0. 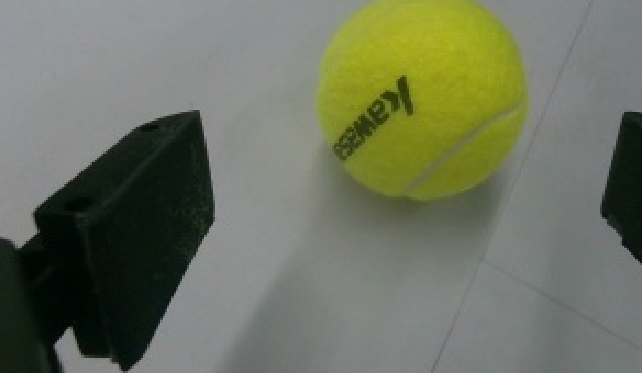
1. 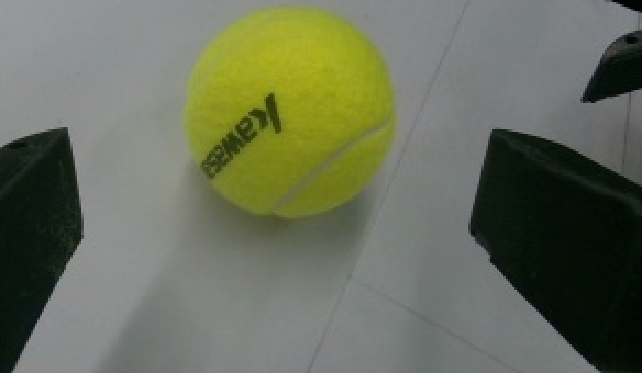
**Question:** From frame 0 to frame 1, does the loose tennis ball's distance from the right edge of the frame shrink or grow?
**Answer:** Grow

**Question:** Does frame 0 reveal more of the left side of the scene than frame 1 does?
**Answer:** Yes

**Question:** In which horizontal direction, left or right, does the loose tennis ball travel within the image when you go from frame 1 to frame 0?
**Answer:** Right

